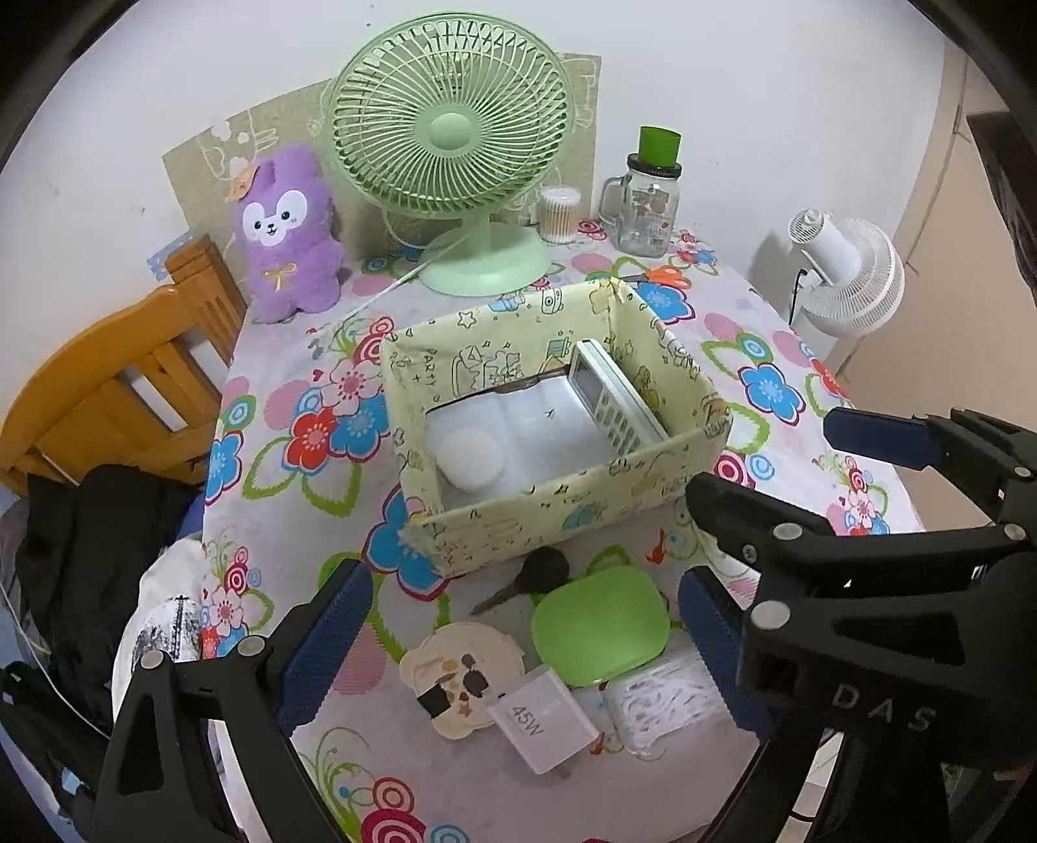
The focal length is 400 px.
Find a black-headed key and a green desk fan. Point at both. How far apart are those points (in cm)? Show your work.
Black-headed key: pixel (535, 574), depth ≈ 27.1 cm
Green desk fan: pixel (454, 150), depth ≈ 26.0 cm
Difference in the image plane ≈ 34.6 cm
Depth difference = 27.1 - 26.0 = 1.1 cm
Total distance = √(difference in the image plane² + depth difference²) = √(34.6² + 1.1²) = 34.6 cm
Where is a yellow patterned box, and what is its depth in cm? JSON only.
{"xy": [551, 513], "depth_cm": 22.0}
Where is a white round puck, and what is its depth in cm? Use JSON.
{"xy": [470, 458], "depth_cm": 29.7}
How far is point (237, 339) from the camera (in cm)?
43.5
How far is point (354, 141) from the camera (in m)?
0.242
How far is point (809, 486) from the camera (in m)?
0.306
